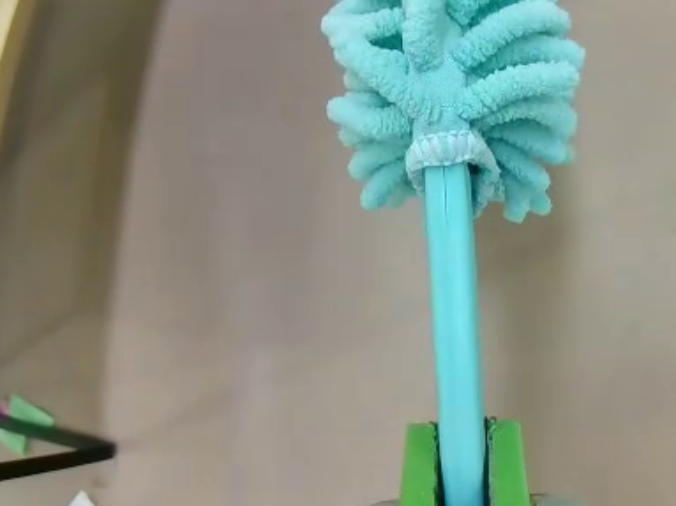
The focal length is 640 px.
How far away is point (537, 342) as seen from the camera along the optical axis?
1.191ft

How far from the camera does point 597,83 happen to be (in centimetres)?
37.6

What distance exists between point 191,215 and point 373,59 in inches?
13.01

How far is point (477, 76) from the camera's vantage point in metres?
0.12

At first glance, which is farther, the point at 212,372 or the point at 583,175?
the point at 212,372

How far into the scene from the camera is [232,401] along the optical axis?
1.344ft

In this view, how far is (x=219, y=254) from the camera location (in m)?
0.43

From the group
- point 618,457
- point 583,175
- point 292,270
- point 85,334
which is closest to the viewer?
point 618,457

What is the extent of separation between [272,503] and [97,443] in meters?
0.14

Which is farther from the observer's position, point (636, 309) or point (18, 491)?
point (18, 491)

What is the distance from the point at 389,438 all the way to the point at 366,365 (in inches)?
1.84

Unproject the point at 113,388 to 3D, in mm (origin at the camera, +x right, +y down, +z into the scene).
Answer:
(-163, 95, 436)

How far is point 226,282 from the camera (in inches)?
16.65

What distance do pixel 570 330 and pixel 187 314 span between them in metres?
0.25

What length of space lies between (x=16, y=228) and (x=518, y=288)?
392 millimetres

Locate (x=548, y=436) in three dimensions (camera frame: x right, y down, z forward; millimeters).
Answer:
(122, 109, 353)

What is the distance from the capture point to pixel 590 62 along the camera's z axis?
0.38 m

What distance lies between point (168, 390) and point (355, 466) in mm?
139

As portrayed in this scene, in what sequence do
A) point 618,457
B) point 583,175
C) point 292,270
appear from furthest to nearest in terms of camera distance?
point 292,270 > point 583,175 > point 618,457

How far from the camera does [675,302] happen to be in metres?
0.34

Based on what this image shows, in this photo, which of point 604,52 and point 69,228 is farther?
point 69,228

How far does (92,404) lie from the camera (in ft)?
1.44

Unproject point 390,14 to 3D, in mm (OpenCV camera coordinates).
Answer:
(10, -50, 128)
